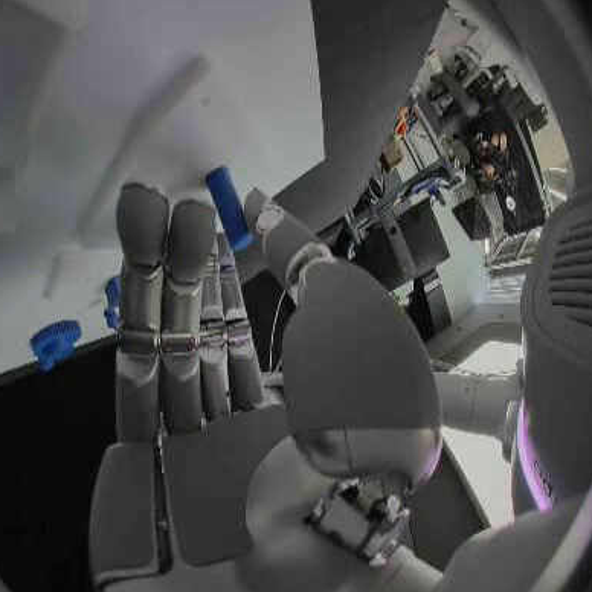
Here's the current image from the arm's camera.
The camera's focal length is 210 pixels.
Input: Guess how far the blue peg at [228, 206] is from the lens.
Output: 10.9 centimetres
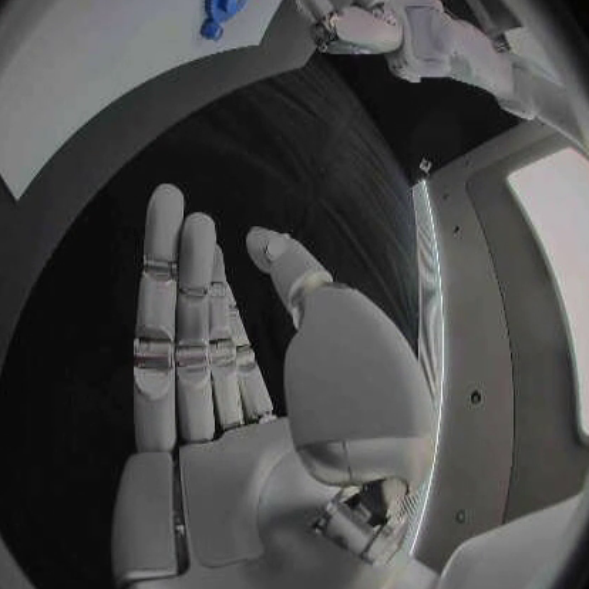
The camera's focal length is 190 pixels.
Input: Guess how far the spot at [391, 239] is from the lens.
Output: 154.8 centimetres
